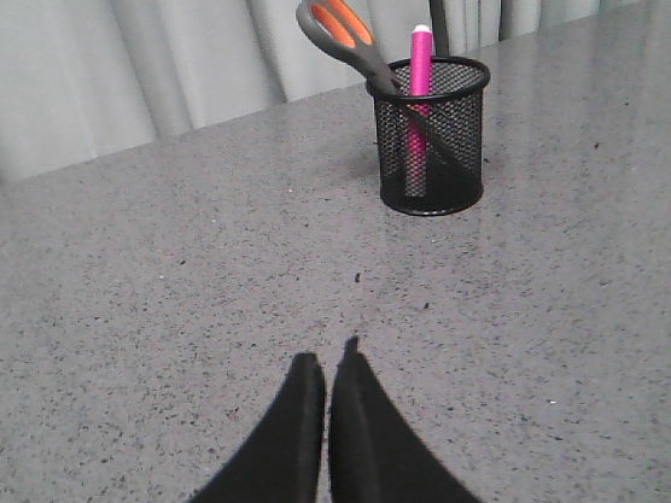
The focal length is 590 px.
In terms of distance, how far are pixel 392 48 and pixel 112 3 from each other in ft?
1.112

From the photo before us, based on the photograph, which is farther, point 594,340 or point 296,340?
point 296,340

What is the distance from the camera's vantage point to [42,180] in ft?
1.891

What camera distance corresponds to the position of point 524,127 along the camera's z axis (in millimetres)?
555

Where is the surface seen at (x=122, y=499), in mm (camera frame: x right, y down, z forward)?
(-98, 113, 279)

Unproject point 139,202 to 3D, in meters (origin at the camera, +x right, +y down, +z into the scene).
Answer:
(-0.172, -0.043, 0.520)

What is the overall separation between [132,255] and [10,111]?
22.9 centimetres

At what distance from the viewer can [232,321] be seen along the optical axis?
0.373 metres

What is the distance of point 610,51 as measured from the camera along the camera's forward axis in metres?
0.698

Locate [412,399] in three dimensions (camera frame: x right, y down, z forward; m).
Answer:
(0.039, 0.075, 0.305)

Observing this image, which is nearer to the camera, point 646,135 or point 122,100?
point 646,135

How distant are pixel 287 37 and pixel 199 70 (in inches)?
4.06

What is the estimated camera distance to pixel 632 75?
2.065 ft

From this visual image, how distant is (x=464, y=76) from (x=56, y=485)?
0.360m

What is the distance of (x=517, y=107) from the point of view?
59.3 centimetres

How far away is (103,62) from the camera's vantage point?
1.871 ft

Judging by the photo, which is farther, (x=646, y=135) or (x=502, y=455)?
(x=646, y=135)

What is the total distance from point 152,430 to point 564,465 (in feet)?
0.649

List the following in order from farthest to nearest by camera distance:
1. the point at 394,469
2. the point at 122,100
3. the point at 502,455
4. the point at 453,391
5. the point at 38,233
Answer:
1. the point at 122,100
2. the point at 38,233
3. the point at 453,391
4. the point at 502,455
5. the point at 394,469

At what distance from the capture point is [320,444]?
9.0 cm

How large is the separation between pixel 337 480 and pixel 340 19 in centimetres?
36.6

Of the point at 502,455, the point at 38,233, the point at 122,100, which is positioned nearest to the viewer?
the point at 502,455

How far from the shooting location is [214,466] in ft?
0.944
